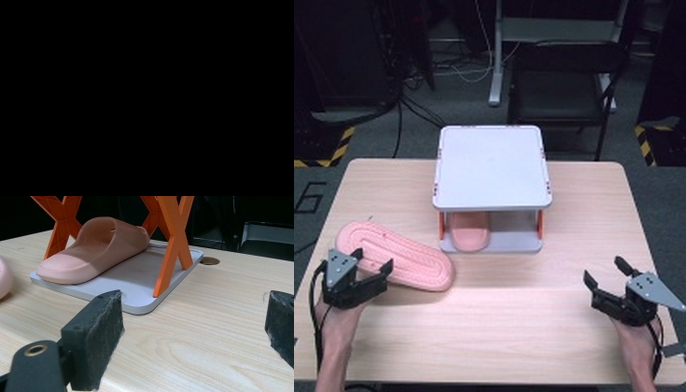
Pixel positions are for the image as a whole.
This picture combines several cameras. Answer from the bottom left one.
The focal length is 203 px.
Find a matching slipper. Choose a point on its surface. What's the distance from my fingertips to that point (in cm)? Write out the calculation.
Where the fingertips would meet: pixel (191, 303), depth: about 11.2 cm
Matching slipper: pixel (94, 242), depth: about 41.1 cm
Forward = object depth - fingertip depth = 41.1 - 11.2 = 29.9 cm
Right of the fingertips: about -17.4 cm
Down from the fingertips: about -10.4 cm
Straight-line distance = sqrt(forward^2 + right^2 + down^2) = sqrt(29.9^2 + (-17.4)^2 + (-10.4)^2) = 36.1 cm
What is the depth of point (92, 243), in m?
0.406
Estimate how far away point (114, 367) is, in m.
0.195
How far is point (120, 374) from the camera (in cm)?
18.8
